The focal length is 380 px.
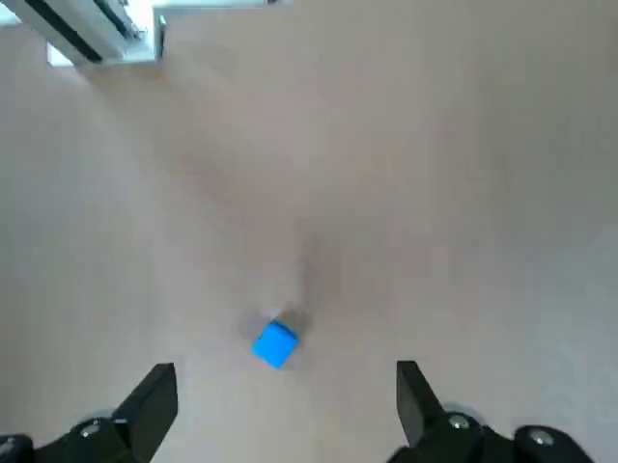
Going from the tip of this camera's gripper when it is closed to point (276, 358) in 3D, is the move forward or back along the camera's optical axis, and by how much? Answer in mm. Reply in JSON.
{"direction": "forward", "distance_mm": 66}

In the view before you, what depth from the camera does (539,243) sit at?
0.779 ft

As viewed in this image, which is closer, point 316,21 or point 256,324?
point 256,324

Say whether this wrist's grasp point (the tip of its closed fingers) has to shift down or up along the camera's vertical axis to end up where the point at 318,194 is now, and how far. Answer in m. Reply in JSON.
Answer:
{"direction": "up", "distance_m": 0.080}

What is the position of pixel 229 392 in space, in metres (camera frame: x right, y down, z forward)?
(-0.051, 0.100, 0.234)

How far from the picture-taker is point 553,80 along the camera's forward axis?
0.821 feet

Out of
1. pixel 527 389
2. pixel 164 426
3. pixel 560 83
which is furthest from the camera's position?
pixel 560 83

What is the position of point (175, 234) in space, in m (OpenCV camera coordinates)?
(-0.090, 0.001, 0.248)

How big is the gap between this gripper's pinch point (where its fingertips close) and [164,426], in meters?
0.052

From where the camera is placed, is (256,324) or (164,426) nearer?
(164,426)

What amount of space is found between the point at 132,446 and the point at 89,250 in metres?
0.180

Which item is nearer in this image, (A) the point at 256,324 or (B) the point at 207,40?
(A) the point at 256,324

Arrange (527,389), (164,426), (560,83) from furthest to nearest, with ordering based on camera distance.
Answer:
(560,83), (527,389), (164,426)

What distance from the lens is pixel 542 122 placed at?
0.809 ft

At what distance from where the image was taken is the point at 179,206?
25.0 centimetres

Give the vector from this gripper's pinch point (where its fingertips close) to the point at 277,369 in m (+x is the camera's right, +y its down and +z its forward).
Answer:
(-0.012, 0.032, 0.079)

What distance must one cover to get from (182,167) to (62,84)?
0.109 m

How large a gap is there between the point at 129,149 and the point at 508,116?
0.844ft

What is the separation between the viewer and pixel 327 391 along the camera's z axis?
0.232 metres

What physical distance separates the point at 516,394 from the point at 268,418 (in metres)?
0.153

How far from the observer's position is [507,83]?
251 millimetres

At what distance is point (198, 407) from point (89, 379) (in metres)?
0.073

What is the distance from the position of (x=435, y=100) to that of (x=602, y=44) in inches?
4.68

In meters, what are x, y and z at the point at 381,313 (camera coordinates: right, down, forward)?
(0.045, 0.051, 0.237)

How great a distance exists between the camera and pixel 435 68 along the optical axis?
0.255 meters

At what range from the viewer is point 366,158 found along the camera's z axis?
24.9 centimetres

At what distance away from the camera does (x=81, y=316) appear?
24.3 cm
